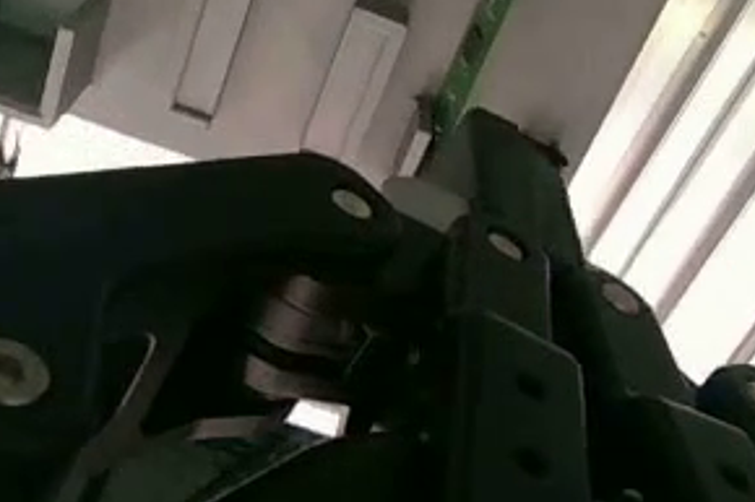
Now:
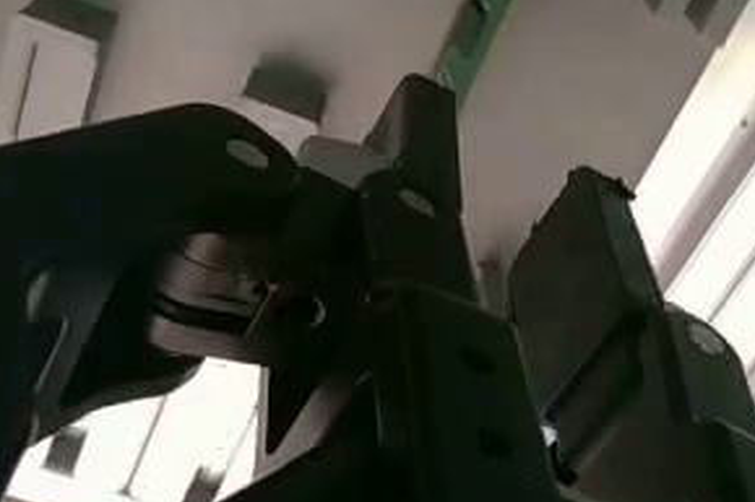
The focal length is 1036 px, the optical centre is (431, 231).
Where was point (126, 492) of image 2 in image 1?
hidden
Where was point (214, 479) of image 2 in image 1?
hidden
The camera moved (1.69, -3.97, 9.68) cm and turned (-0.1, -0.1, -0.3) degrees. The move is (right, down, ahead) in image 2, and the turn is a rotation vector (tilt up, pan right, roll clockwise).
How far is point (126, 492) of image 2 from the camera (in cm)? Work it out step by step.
Same point in image 1: hidden, so can't triangulate
Estimated depth: about 29.6 cm
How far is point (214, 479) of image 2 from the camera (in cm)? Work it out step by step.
Same point in image 1: hidden, so can't triangulate
Estimated depth: about 29.3 cm
